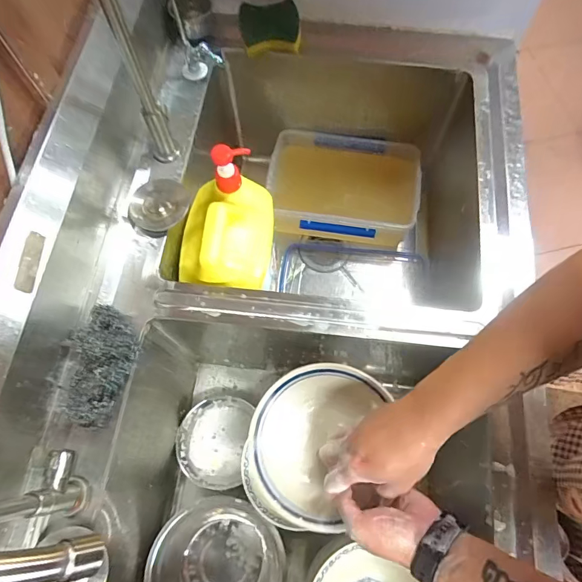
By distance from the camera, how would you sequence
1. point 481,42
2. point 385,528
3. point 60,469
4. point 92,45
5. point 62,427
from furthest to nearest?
point 481,42, point 92,45, point 62,427, point 60,469, point 385,528

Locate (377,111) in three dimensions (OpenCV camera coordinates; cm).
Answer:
(17.2, -34.9, 79.3)

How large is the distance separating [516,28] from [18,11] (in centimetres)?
79.8

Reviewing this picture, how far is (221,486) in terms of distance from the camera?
2.231 feet

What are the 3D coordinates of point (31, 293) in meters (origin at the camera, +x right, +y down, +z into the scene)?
(-0.278, 0.004, 0.448)

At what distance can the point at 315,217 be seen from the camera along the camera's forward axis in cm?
79.5

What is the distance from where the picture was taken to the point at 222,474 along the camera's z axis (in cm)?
69.4

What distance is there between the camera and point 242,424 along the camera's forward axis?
725mm

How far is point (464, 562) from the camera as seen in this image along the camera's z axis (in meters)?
0.338

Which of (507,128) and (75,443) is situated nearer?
(75,443)

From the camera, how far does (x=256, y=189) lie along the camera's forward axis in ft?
2.160

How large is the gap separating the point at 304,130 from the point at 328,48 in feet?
0.586

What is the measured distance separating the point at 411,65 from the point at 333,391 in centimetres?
57.4

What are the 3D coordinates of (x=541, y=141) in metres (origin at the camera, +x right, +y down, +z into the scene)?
(1.035, -0.611, 1.626)

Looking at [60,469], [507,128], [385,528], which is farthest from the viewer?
[507,128]

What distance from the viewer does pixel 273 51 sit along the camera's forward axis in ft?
2.401

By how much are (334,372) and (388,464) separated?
124 millimetres

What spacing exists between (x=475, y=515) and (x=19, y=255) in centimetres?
70.1

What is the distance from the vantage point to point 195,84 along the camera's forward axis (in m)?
0.708

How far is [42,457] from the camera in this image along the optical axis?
45.9 centimetres

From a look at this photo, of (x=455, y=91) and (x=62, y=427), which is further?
(x=455, y=91)

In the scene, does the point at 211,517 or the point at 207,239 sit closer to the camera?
the point at 207,239

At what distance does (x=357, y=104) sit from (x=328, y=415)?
0.607 m
